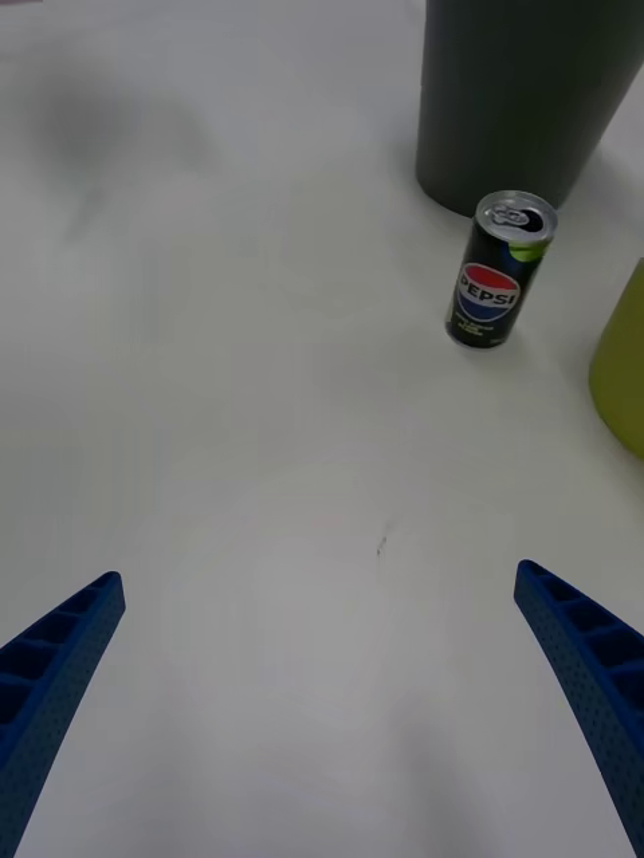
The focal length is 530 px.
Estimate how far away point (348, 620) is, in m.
0.295
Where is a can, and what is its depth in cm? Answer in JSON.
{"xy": [506, 243], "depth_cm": 32.8}
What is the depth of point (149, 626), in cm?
28.6
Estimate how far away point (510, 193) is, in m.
0.348
